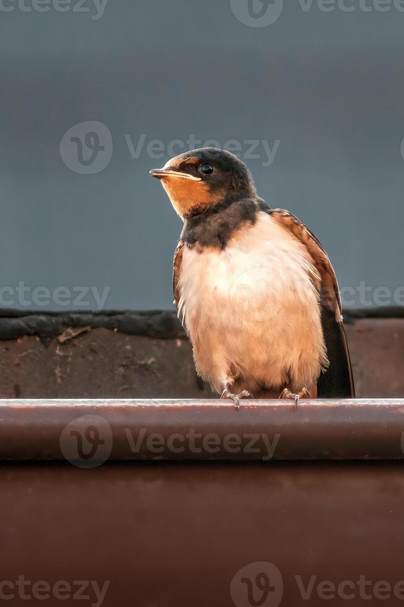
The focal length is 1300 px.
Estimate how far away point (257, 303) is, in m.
0.480
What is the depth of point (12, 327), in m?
0.570
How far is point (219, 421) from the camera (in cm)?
33.2
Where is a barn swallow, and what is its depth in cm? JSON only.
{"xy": [252, 287], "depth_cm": 47.8}
